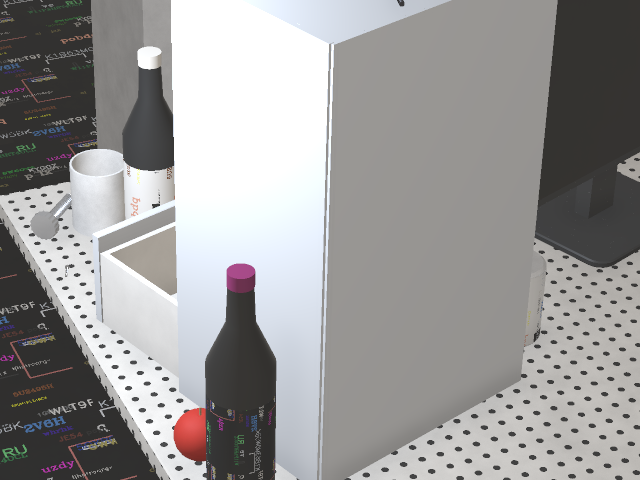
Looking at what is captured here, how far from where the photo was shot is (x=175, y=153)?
82.30 inches

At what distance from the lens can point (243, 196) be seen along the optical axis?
2019 mm

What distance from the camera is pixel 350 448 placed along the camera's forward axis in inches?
83.29

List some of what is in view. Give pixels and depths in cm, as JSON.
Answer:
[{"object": "mug", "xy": [97, 190], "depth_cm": 252.1}, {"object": "bottle", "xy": [240, 389], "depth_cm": 197.5}]

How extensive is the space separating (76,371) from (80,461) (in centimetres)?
27.2

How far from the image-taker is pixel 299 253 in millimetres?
1977

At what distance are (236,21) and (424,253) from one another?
1.117 ft

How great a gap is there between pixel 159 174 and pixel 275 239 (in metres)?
0.458

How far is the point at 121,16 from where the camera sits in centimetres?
375.4

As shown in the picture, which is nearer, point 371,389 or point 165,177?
point 371,389

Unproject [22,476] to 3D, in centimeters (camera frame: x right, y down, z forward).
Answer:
(-52.0, 41.4, 329.1)

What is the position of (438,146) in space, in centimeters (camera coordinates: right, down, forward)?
(12.6, -9.9, 199.7)

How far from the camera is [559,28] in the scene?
2355 millimetres

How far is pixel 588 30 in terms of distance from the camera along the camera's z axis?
240.4 cm

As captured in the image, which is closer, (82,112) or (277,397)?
(277,397)

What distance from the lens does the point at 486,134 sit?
2046 mm

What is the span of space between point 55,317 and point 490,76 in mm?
1871

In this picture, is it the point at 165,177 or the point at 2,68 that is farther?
the point at 2,68
